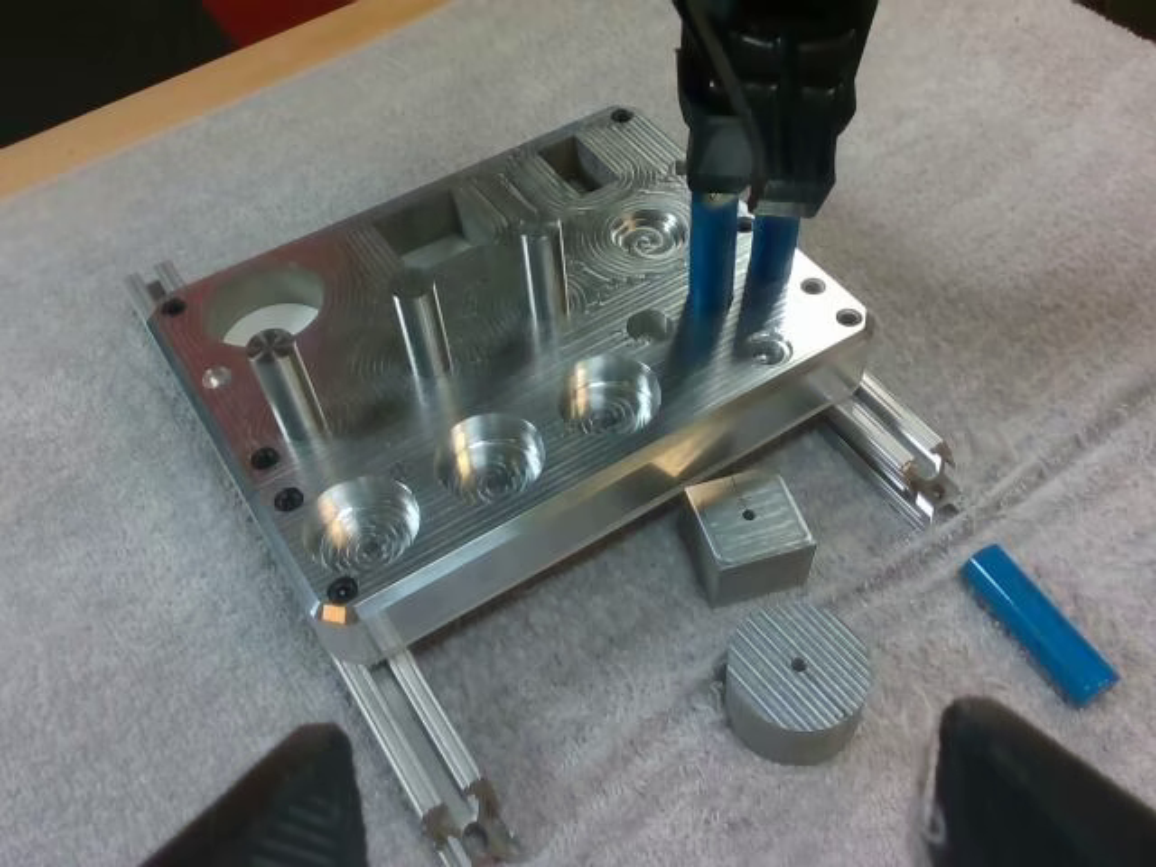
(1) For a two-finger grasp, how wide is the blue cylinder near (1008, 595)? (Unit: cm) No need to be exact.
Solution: About 2 centimetres.
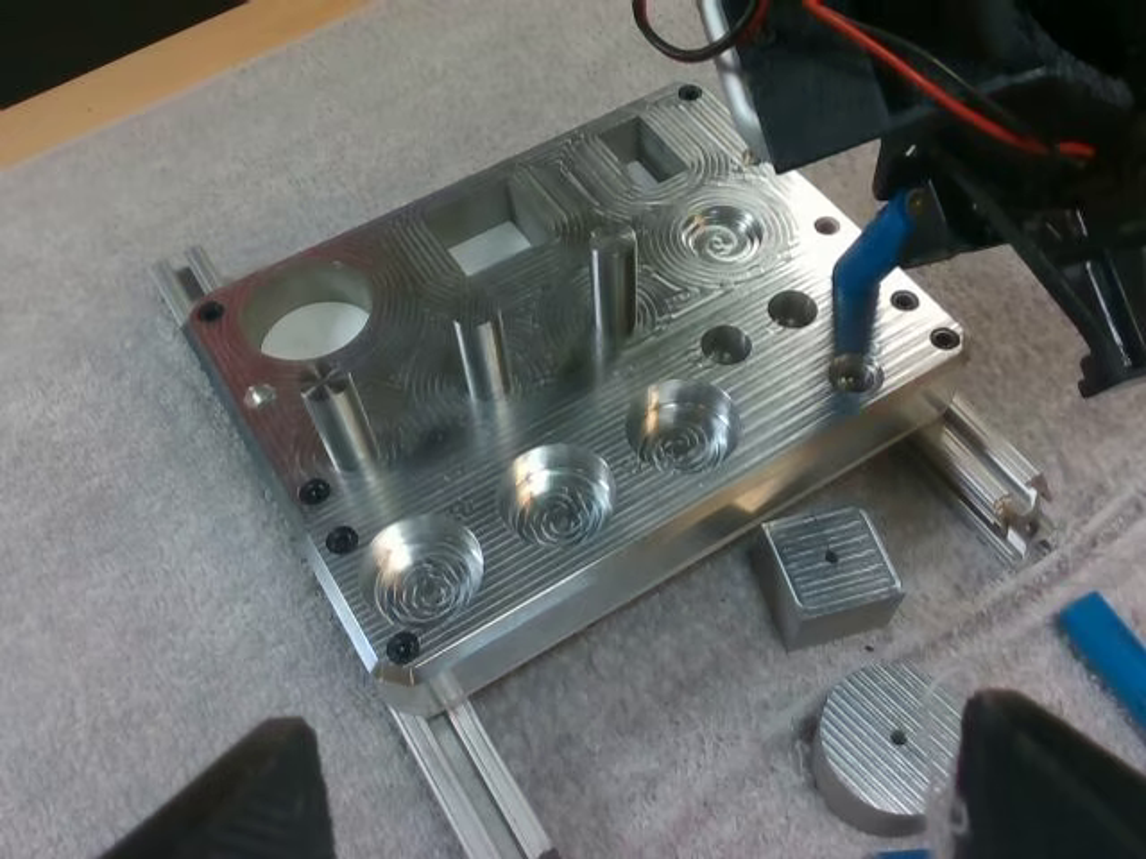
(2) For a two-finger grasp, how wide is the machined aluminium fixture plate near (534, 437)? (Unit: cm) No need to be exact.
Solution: About 24 centimetres.
